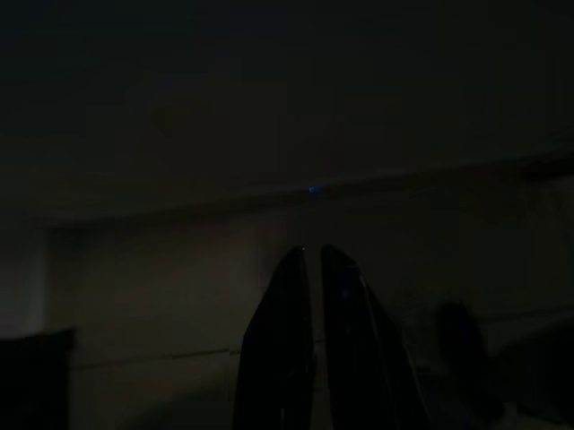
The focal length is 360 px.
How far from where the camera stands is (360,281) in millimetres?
84

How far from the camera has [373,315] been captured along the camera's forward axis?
0.075 m
